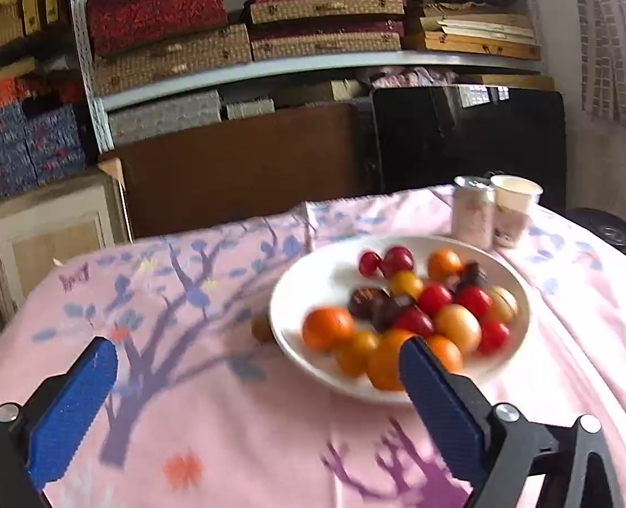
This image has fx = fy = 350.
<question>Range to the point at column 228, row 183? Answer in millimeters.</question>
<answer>1083 millimeters</answer>
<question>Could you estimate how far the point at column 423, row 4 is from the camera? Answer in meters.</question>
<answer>1.132 meters</answer>
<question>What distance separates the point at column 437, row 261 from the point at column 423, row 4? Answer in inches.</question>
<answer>53.3 inches</answer>
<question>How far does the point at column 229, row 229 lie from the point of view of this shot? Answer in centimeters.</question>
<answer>55.4 centimeters</answer>
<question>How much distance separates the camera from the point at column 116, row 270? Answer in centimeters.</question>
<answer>46.1 centimeters</answer>
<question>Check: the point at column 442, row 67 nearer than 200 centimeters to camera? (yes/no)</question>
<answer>Yes</answer>
